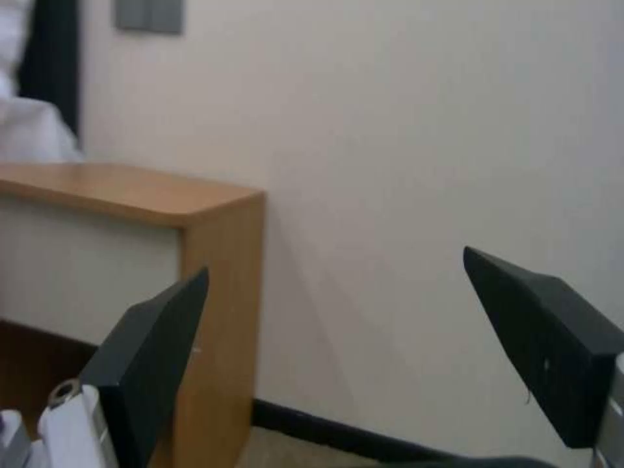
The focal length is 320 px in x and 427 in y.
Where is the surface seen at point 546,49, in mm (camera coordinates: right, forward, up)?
(444, 589, 266)

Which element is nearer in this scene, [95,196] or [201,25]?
[95,196]

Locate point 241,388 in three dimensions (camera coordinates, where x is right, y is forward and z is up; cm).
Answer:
(-15.3, 68.4, -24.7)

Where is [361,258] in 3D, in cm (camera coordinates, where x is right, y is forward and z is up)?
(10.8, 69.9, -3.6)

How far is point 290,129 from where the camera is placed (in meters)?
0.691

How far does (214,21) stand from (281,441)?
2.444 ft

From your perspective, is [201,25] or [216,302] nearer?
[216,302]

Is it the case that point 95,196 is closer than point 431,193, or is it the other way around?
point 95,196

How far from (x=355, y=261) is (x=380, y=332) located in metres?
0.134

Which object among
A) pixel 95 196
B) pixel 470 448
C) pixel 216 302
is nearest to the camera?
pixel 95 196

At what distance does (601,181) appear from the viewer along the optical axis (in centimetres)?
60.1

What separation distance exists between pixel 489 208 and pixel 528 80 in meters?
0.195

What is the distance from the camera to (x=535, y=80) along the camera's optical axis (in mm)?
599

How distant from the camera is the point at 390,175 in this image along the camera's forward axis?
2.189 feet

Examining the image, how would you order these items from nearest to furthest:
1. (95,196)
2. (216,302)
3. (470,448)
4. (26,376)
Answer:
(95,196) → (216,302) → (26,376) → (470,448)

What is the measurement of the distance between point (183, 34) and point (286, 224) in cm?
39.6

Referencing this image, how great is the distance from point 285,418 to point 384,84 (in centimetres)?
62.7

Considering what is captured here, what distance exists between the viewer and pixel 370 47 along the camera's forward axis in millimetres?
644

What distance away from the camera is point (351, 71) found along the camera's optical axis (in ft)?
2.150

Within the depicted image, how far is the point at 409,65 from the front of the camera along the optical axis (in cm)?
63.5

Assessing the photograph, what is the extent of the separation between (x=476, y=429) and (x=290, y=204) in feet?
1.858

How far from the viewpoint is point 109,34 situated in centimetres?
73.4

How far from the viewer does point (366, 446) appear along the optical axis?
0.749 metres
